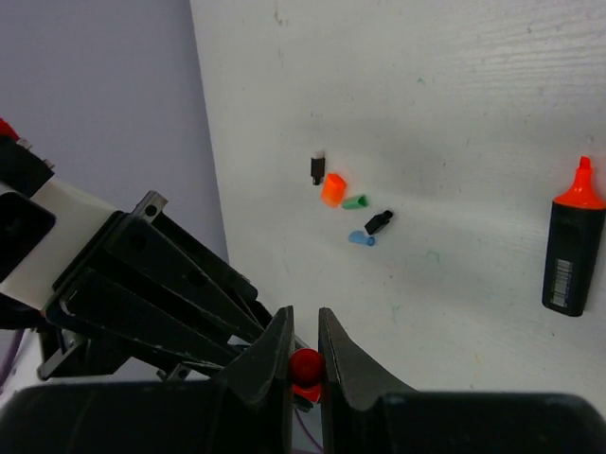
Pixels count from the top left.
The spot at pixel x=78, y=121 lies at roughly 629 mm from the camera.
Relative to the camera, the spot at pixel x=237, y=14 sits at a depth of 517 mm.
Between the spot at pixel x=84, y=97 and the spot at pixel x=334, y=288, the object deeper in the scene is the spot at pixel x=84, y=97.
The depth of the spot at pixel x=106, y=298 is 166 mm.
The real-world distance between the spot at pixel x=106, y=298 and the spot at pixel x=237, y=14 is approximately 485 mm.
The spot at pixel x=539, y=358 appears at a camera distance of 269 mm.
